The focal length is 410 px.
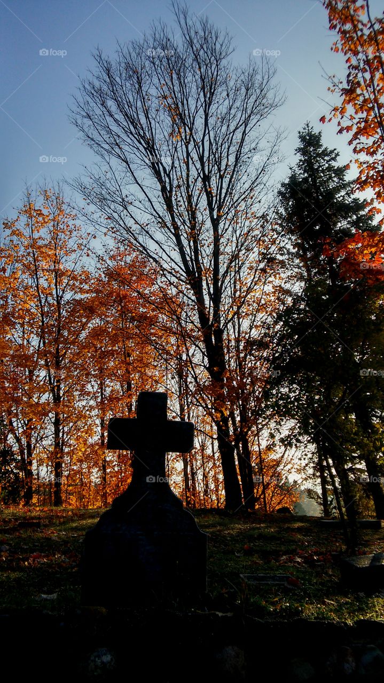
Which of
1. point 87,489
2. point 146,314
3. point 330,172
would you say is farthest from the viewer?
point 87,489

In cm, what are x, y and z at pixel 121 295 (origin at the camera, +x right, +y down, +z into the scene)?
(-290, -188, 1681)

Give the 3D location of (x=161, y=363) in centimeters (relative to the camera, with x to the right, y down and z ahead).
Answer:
(-118, 84, 1584)

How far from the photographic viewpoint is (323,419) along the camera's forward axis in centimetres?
654

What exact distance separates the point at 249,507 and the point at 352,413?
5.29m

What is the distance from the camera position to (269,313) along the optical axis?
13.4 m

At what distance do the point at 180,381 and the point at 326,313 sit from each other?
10.1m

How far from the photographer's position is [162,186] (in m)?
12.7

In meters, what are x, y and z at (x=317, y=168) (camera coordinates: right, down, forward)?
(5.47, -7.53, 17.83)

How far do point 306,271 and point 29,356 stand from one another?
11.0 metres

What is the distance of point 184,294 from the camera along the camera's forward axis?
40.2 ft

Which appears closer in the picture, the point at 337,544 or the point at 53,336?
the point at 337,544

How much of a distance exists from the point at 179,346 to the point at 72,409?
522 centimetres

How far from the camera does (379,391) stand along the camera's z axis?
7.64 meters

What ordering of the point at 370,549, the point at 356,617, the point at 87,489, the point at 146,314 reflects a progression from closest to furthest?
1. the point at 356,617
2. the point at 370,549
3. the point at 146,314
4. the point at 87,489

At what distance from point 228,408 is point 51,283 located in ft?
36.7

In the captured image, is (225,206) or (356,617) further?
(225,206)

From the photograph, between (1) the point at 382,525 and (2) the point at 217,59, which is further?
(2) the point at 217,59

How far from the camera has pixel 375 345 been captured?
6.92 meters

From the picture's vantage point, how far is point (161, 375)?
18.3 meters

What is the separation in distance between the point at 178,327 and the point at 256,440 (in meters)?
7.57

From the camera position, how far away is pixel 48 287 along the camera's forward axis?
18.0m

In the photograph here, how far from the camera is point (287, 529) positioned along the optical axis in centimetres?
867
